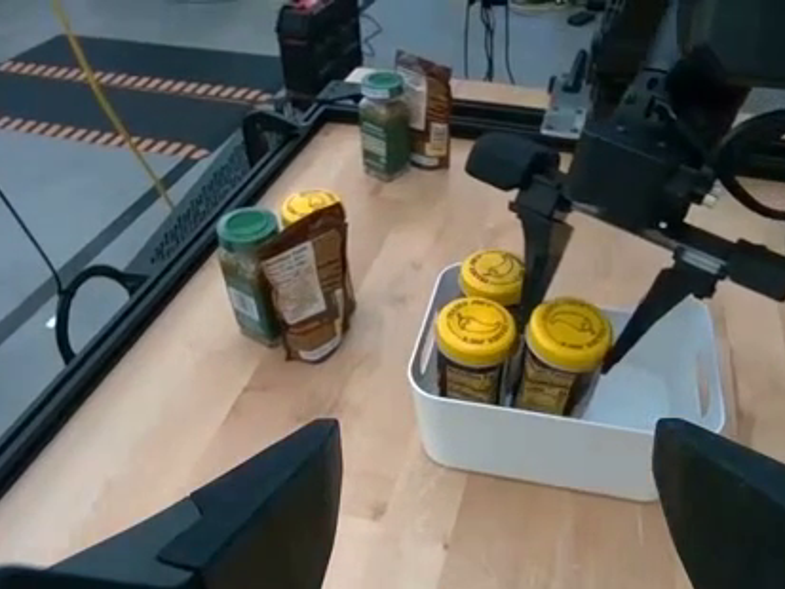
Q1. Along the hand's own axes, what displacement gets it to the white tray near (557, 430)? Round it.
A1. Right: 6 cm, down: 12 cm and forward: 23 cm.

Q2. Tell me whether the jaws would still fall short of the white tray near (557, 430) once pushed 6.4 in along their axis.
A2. Yes.

